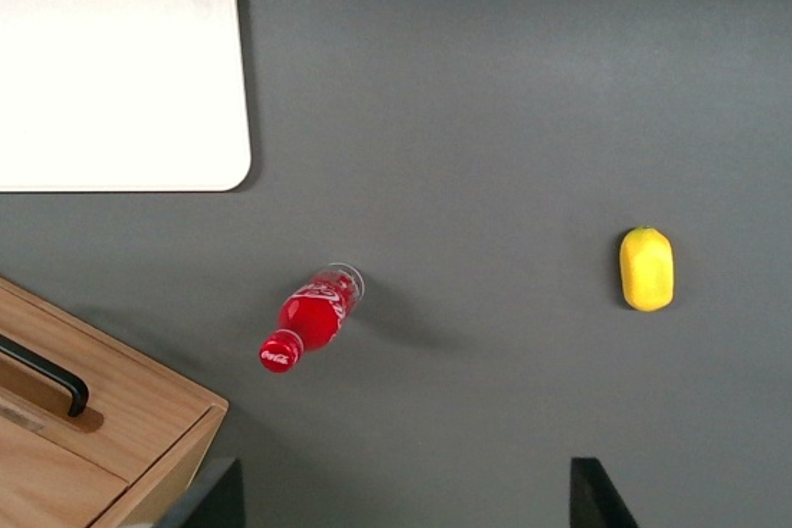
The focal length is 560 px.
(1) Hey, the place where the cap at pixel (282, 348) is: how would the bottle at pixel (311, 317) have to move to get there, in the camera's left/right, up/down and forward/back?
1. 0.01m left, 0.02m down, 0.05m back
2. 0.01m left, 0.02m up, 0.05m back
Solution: 1.
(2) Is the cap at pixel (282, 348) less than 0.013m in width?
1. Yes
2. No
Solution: 2.
